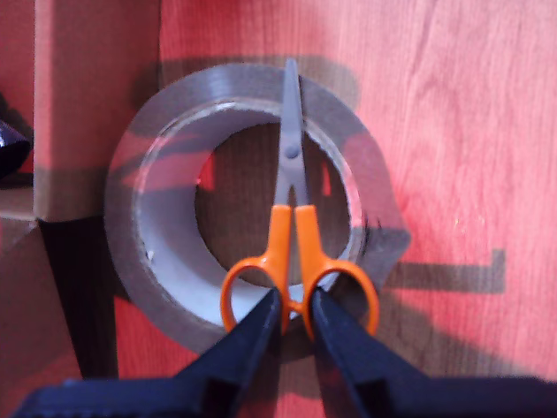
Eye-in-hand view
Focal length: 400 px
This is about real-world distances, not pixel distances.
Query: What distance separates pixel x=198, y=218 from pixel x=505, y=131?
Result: It's about 0.14 m.
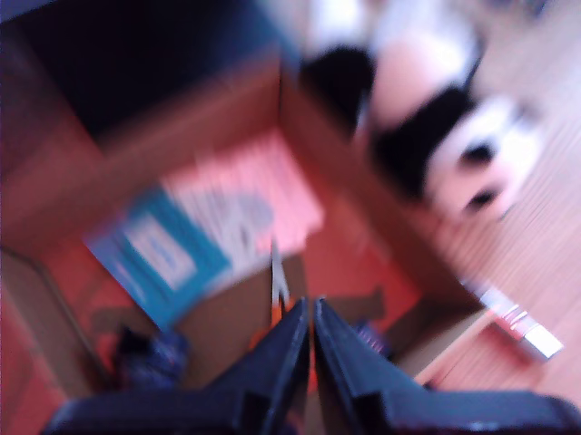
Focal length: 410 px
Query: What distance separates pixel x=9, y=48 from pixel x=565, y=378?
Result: It's about 0.47 m.
